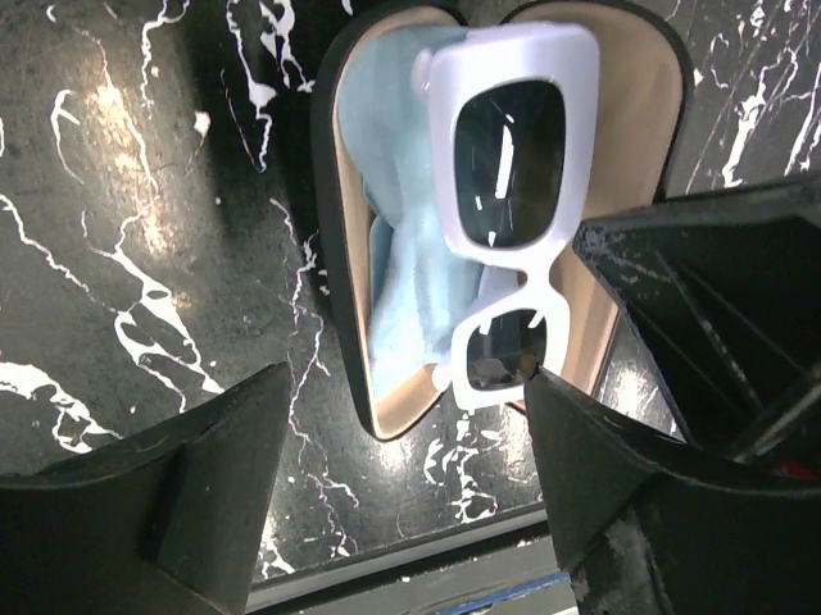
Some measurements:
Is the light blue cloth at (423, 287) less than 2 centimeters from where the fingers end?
No
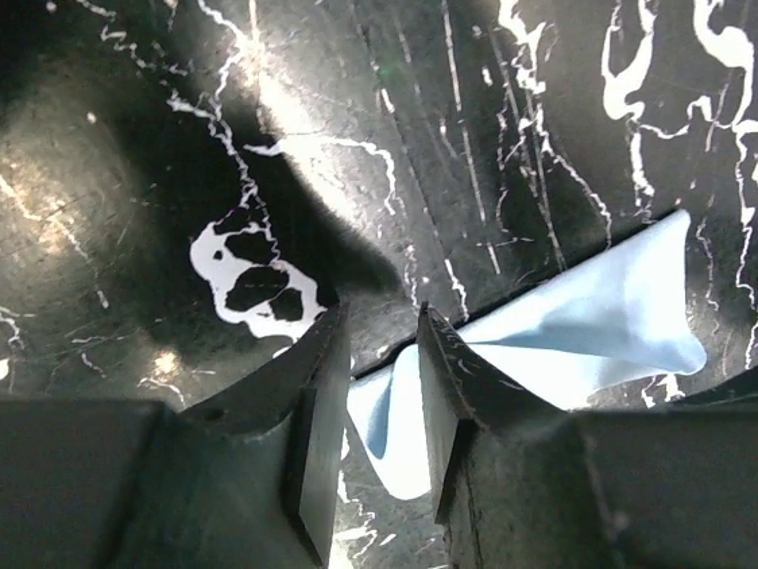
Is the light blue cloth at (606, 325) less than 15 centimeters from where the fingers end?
Yes
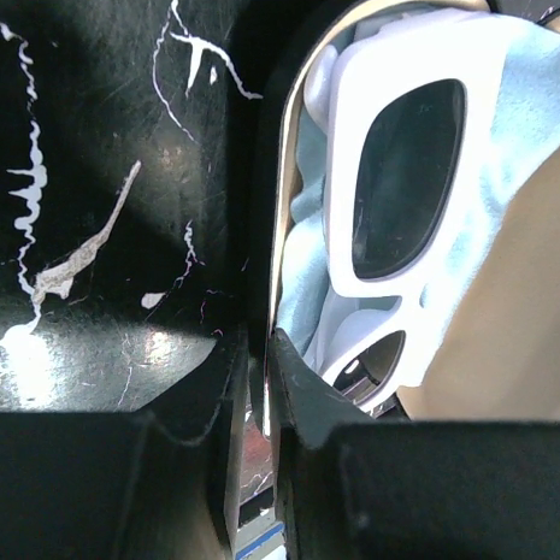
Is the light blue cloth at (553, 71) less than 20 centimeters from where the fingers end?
Yes
